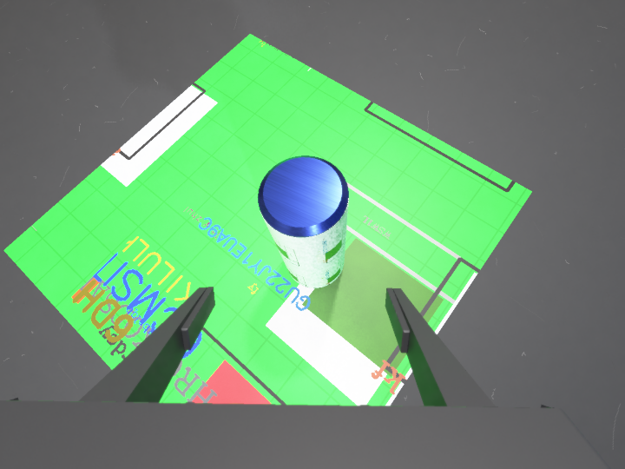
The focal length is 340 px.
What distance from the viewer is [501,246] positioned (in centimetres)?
31.5

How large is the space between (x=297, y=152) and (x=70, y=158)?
0.828 feet

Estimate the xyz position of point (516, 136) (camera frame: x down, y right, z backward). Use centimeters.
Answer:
(-10.1, 21.0, -35.6)

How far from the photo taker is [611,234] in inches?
12.30

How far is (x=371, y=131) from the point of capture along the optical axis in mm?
370

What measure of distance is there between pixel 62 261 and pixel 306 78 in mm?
322

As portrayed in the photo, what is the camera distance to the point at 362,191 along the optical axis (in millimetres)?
344

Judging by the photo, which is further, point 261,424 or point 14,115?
point 14,115

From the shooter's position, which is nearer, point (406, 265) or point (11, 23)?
point (406, 265)

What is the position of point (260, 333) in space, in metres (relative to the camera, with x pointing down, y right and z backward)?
(0.085, -0.045, -0.299)

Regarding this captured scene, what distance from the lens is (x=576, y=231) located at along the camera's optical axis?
0.315 meters

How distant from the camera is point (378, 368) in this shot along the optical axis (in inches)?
11.13

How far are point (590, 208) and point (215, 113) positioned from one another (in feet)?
1.291

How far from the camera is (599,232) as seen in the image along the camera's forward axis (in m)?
0.314

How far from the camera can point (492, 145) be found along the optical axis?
0.354m

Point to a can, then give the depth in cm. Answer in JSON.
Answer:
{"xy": [306, 217], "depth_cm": 18.9}

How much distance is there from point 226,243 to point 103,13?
394 mm

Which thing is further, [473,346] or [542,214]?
[542,214]
